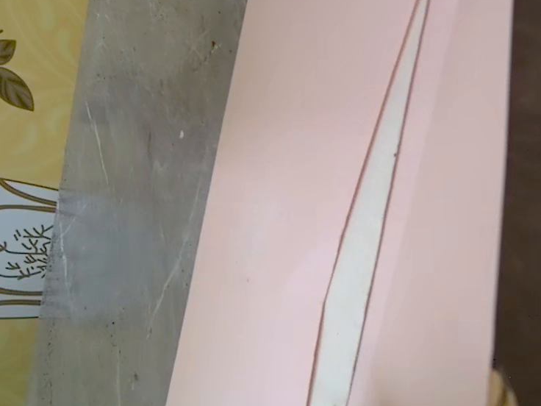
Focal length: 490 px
From this vantage point, how far off is the surface at (x=405, y=157)? Answer in mm. Answer: It's 110 mm away.
From this vantage point, how far off is the surface at (x=106, y=204)? Answer in mm. Answer: It's 331 mm away.
From this vantage point, how far off is the surface at (x=251, y=290)? Answer in mm. Answer: It's 162 mm away.
From this vantage point, how far off is the surface at (x=195, y=205)? Answer in mm. Answer: It's 212 mm away.
